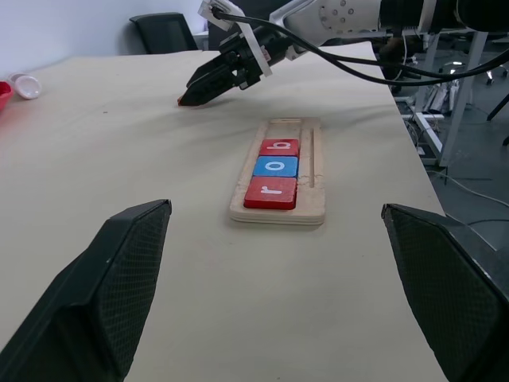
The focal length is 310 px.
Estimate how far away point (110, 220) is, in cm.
7.6
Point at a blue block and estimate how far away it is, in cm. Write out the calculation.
Location: (269, 166)
Edges: (255, 166), (297, 167)
Apparent size = √((297 - 255)² + (167 - 166)²) = 42 px
Physical size ≈ 3.1 cm
Depth = focal length · physical size / apparent size = 310 · 3.1 / 42 = 22.9 cm
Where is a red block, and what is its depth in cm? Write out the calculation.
Location: (269, 192)
Edges: (247, 192), (296, 194)
Apparent size = √((296 - 247)² + (194 - 192)²) = 49 px
Physical size ≈ 3.2 cm
Depth = focal length · physical size / apparent size = 310 · 3.2 / 49 = 20.2 cm
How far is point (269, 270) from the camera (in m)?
0.162
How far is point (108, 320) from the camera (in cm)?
6.1
